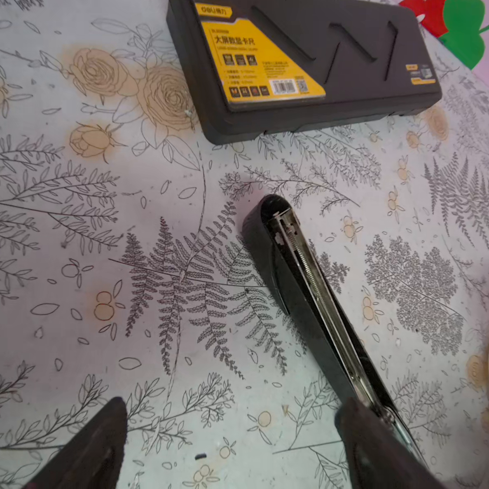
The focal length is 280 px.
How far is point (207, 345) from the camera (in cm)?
15.5
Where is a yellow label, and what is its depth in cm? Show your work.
Location: (259, 74)
Edge pixels: (261, 31), (266, 100)
Apparent span = √((266 - 261)² + (100 - 31)²) = 69 px
Real span ≈ 4.5 cm
Depth = focal length × real span / apparent span = 280 × 4.5 / 69 = 18.3 cm
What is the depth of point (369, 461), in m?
0.074
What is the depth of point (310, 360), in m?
0.182
